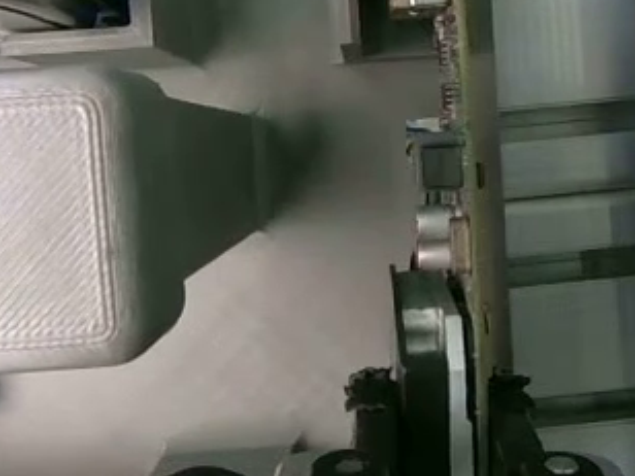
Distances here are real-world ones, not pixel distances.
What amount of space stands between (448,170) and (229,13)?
93 millimetres

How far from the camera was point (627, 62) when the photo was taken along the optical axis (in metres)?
0.208

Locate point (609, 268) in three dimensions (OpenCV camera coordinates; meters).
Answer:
(0.080, 0.009, 0.217)

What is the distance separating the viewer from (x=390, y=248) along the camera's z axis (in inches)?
8.52

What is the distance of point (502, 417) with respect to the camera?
0.135m

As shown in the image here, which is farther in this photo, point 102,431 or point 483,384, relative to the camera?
point 102,431

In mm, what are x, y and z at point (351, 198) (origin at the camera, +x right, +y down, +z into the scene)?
(9, -11, 216)

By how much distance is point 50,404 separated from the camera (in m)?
0.228

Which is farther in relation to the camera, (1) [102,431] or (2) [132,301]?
(1) [102,431]

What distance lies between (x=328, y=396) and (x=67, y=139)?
15.8 cm

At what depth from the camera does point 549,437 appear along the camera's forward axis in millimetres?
224

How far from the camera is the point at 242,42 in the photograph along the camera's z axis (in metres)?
0.213

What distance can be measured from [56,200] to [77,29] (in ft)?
0.368

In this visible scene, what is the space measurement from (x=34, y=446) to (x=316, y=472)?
14.4 centimetres

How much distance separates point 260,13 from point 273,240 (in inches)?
2.36

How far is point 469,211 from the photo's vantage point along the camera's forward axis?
0.146 metres

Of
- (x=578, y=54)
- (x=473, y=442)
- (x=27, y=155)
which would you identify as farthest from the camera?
(x=578, y=54)

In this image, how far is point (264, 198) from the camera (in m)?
0.214

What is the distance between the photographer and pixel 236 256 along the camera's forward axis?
0.722 ft

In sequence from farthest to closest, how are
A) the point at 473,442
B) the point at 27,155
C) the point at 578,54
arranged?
the point at 578,54
the point at 473,442
the point at 27,155

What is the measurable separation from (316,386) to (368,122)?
0.235 ft

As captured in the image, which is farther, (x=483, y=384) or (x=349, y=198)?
(x=349, y=198)

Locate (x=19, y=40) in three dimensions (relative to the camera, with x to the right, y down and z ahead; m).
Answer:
(-0.063, -0.042, 0.176)
